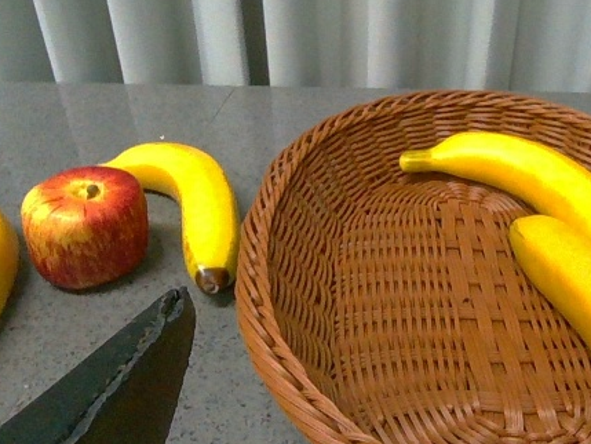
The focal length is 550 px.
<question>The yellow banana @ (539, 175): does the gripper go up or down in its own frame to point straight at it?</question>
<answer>down</answer>
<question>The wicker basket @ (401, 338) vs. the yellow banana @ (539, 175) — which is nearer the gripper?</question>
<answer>wicker basket</answer>
